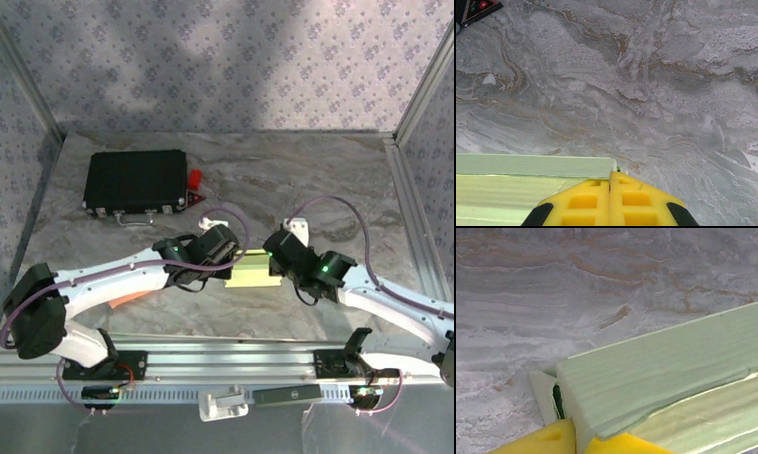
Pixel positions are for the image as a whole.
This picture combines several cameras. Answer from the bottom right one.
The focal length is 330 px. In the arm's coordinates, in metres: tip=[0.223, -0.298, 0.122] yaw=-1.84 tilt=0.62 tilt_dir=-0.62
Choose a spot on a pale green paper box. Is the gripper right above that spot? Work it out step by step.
Pale green paper box: at (690, 358)
Spot straight below the gripper: (534, 398)
Offset right in the image ~ 0.031 m
Offset up in the image ~ 0.023 m
Image right, in the arm's axes = (cos(yaw), sin(yaw)) = (cos(-1.84), sin(-1.84)) = (-0.266, -0.964)
Image up, in the arm's axes = (-sin(yaw), cos(yaw)) = (0.964, -0.266)
Move = offset right * image right + offset up * image up = 0.031 * (-0.266, -0.964) + 0.023 * (0.964, -0.266) = (0.014, -0.036) m
Target = tip + move = (0.223, -0.298) + (0.014, -0.036) = (0.237, -0.334) m
Distance to move = sqrt(0.014**2 + (-0.036)**2) = 0.039 m
Lined up (within 0.02 m)? 0.039 >= 0.02, so no
